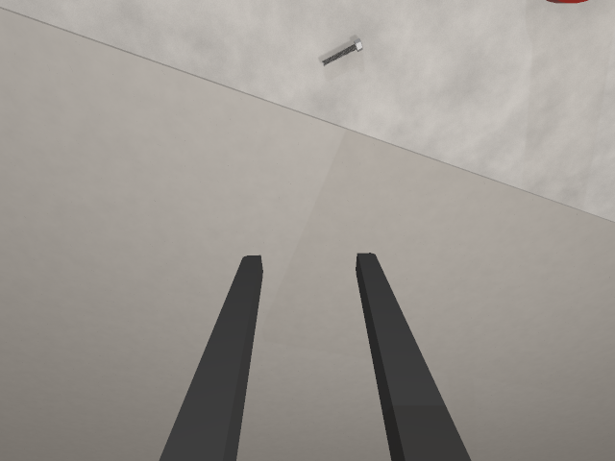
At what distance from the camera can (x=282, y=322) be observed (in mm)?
1670

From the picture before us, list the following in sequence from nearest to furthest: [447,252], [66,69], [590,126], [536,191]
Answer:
[590,126]
[536,191]
[66,69]
[447,252]

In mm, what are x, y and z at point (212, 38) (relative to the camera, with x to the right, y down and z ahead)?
(-91, -184, 300)

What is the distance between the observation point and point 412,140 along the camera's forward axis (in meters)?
0.37

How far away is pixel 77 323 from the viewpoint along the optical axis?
5.322 feet

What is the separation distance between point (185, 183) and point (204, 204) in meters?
0.10

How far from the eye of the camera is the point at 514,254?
4.686 feet

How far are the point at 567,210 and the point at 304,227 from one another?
1089mm

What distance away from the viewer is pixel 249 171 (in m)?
1.14

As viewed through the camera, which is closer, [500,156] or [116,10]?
[116,10]

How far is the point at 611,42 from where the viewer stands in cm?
31.2

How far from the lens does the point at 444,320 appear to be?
170.3 cm

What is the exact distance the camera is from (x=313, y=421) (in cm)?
241.0

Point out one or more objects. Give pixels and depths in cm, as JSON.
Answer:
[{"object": "bolt", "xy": [345, 52], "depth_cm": 30.4}]

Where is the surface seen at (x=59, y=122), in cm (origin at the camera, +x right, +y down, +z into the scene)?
(-80.7, -35.1, 101.5)

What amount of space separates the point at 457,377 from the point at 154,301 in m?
1.95

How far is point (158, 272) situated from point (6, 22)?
96.0cm

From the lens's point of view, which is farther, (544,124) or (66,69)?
(66,69)
